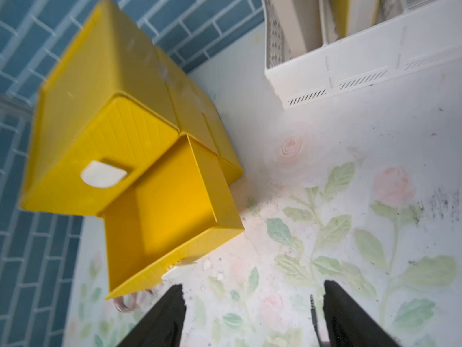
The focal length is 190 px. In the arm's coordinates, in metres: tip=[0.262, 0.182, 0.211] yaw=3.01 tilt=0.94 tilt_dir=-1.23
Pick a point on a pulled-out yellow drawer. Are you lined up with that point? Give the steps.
Pulled-out yellow drawer: pixel (173, 217)
Going straight down, the gripper lands at: (330, 267)
Gap right in the image ≈ -0.203 m
Gap up in the image ≈ 0.064 m
Image right, in the arm's axes = (cos(yaw), sin(yaw)) = (cos(3.01), sin(3.01)) = (-0.991, 0.131)
Image up, in the arm's axes = (-sin(yaw), cos(yaw)) = (-0.131, -0.991)
Move = gap right · image right + gap up · image up = -0.203 · (-0.991, 0.131) + 0.064 · (-0.131, -0.991) = (0.193, -0.090) m
Target = tip + move = (0.262, 0.182) + (0.193, -0.090) = (0.455, 0.092) m
Length of the move = √(0.193² + (-0.090)²) = 0.213 m
Lined up (within 0.02 m)? 0.213 ≥ 0.02, so no
